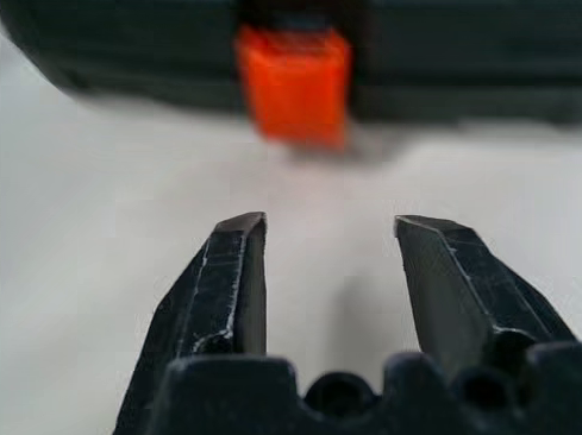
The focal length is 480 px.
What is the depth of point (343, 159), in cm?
16.4
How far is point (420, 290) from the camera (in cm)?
9.6
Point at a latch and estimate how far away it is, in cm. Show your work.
Location: (293, 81)
Opposite edges: (290, 143), (294, 29)
Apparent size = sqrt((294 - 290)**2 + (143 - 29)**2) = 114 px
True size ~ 3.5 cm
Depth = focal length * true size / apparent size = 480 * 3.5 / 114 = 14.7 cm
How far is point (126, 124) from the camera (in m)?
0.171
